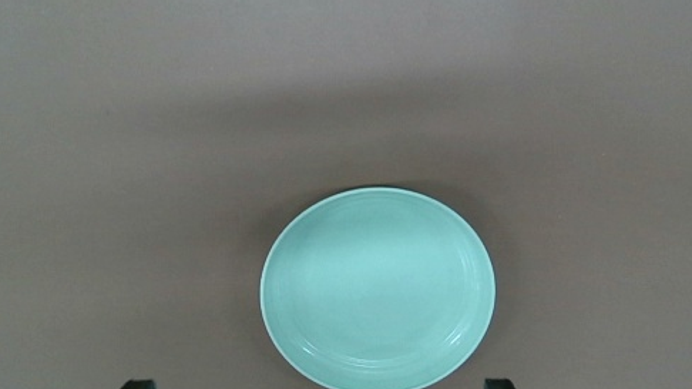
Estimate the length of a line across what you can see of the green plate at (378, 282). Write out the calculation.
Physical size ~ 19.6 cm
Edges: (261, 292), (494, 292)
Size in pixels = 494 - 261 = 233 px
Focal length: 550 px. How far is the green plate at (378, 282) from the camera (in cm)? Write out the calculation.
Depth = focal length * physical size / size in pixels = 550 * 19.6 / 233 = 46.3 cm
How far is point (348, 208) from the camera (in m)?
0.462
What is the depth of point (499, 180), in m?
0.462
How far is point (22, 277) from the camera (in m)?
0.482
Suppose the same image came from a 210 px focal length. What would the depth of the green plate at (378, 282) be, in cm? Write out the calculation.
Depth = focal length * physical size / size in pixels = 210 * 19.6 / 233 = 17.7 cm
